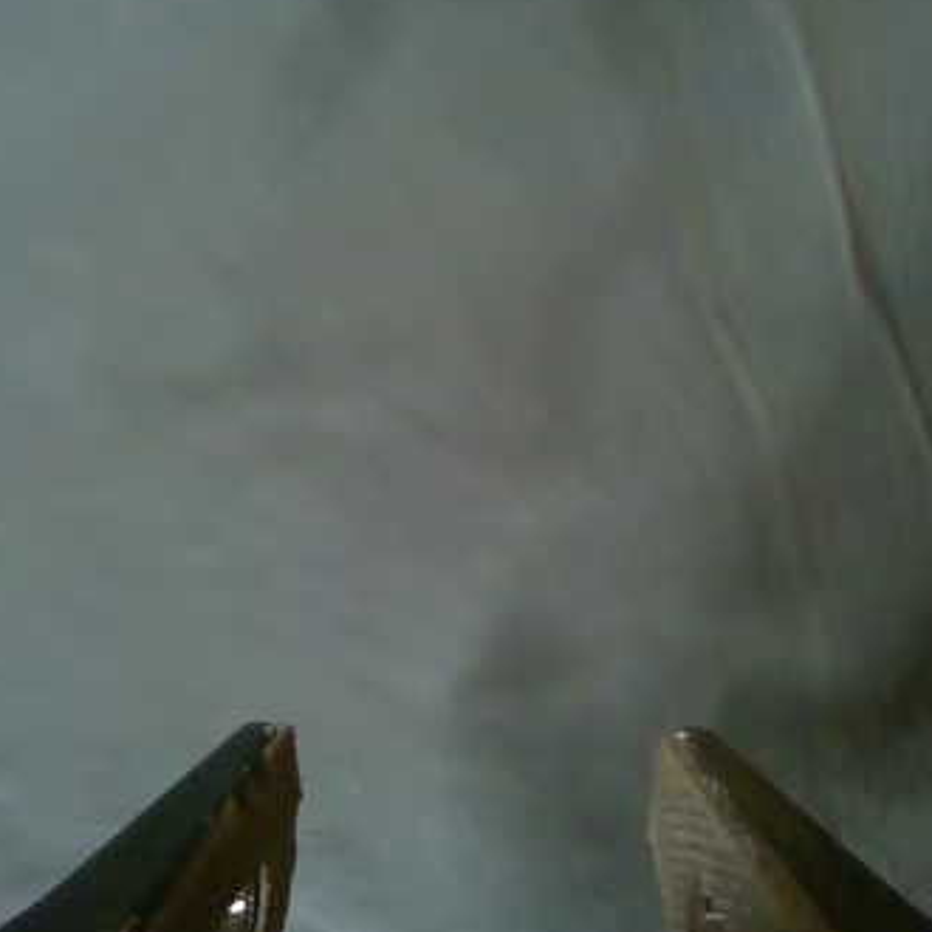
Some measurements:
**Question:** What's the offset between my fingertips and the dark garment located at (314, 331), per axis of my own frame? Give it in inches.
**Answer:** left by 1.0, up by 1.0, forward by 2.7

